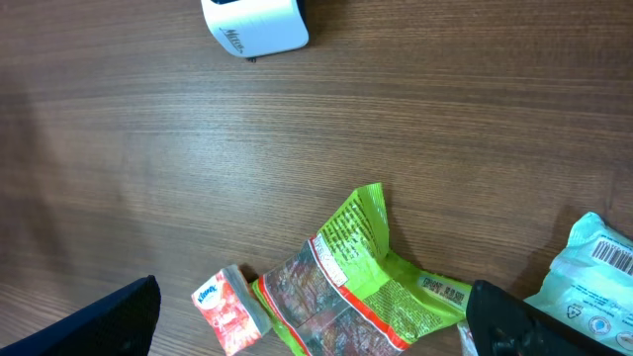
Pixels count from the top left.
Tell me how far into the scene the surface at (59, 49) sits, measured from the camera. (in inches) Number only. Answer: 16.8
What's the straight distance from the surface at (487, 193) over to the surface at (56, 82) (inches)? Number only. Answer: 21.0
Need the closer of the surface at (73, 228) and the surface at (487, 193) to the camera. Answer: surface at (487, 193)
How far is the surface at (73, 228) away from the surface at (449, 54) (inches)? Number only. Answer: 18.7
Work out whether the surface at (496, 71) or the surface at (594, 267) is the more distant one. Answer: surface at (496, 71)
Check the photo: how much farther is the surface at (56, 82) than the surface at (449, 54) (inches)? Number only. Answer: 5.4
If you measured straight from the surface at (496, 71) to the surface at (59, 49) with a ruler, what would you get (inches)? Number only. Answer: 20.7
